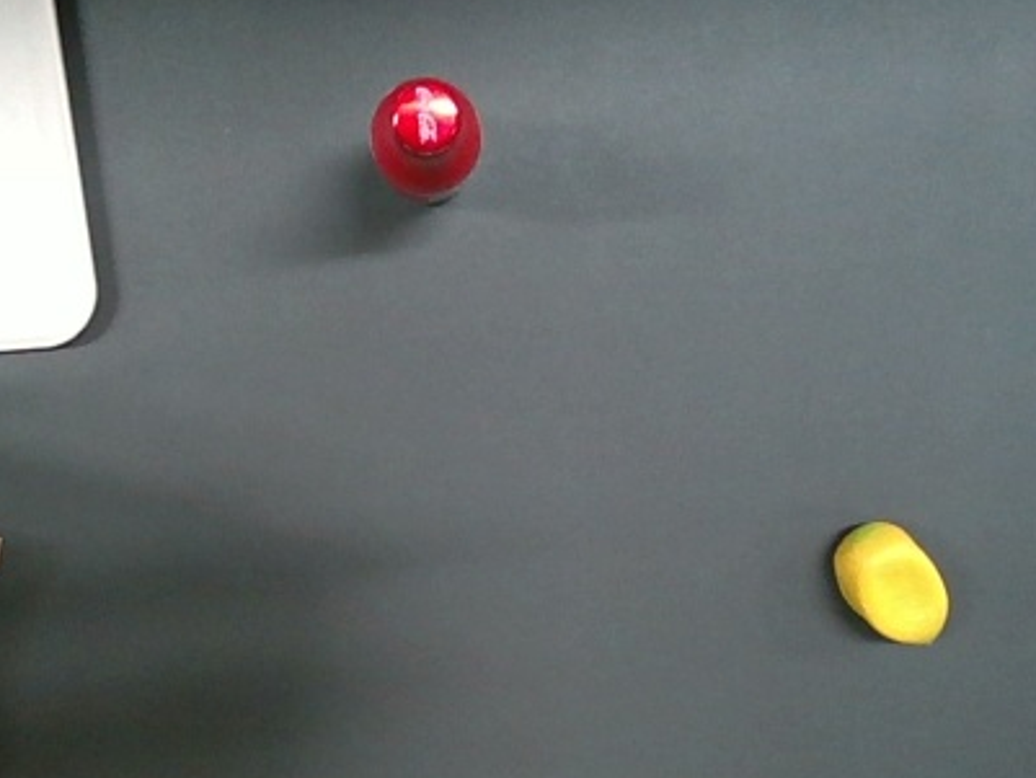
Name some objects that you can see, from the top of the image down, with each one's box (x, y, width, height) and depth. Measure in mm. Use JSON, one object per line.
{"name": "red ball", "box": [369, 78, 114, 126], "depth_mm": 387}
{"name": "yellow lemon", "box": [834, 522, 114, 122], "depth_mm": 594}

